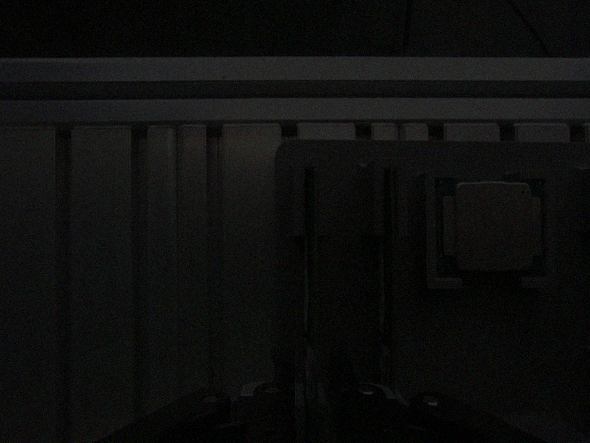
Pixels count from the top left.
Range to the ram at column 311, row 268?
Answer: about 163 millimeters
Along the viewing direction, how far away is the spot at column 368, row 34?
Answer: about 1059 millimeters
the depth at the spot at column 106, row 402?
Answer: about 186 millimeters
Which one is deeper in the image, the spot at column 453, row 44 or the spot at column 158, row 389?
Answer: the spot at column 453, row 44
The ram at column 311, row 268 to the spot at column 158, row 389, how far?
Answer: about 105 millimeters
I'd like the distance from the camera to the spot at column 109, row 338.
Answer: about 187 millimeters
